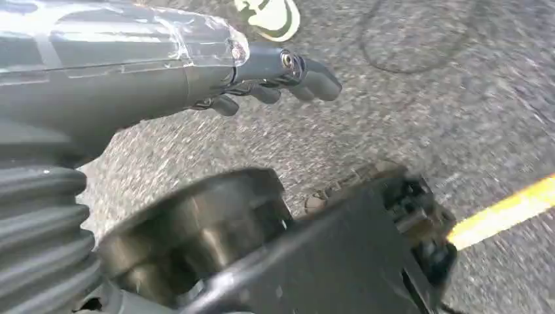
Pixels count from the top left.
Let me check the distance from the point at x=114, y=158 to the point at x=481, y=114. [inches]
About 33.5 inches, straight-line.
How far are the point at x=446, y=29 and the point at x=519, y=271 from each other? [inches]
~16.2 inches
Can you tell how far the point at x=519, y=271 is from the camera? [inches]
Somewhere near 17.6 inches.
